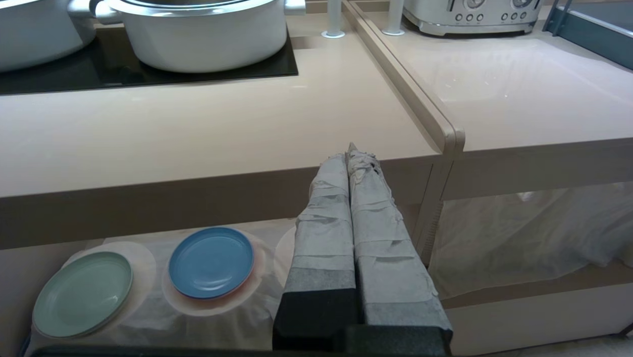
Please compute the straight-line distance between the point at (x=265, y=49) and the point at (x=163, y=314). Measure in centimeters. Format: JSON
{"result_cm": 59.1}

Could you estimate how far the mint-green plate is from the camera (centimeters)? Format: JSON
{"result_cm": 72.4}

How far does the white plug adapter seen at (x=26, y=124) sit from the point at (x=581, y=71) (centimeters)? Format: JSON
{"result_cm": null}

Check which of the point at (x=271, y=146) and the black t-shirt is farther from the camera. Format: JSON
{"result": null}

